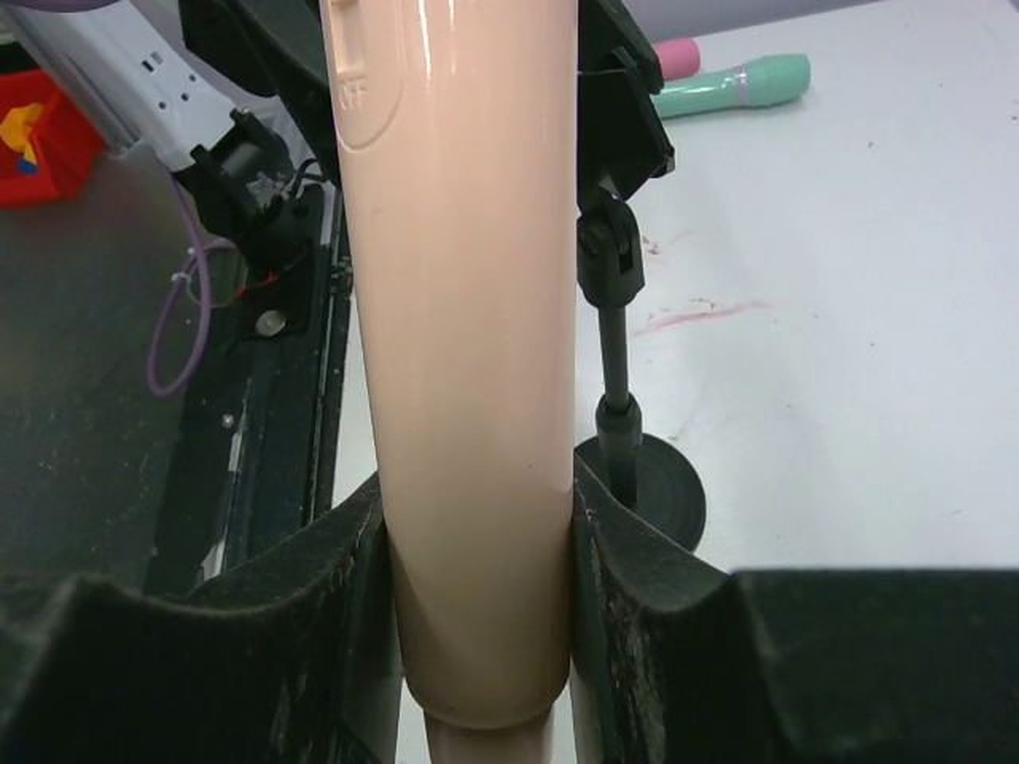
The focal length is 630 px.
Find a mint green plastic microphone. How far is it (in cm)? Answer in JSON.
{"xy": [769, 80], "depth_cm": 59.9}
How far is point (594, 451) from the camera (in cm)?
45.8
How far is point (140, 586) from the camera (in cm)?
47.3
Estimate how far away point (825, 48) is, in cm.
66.2
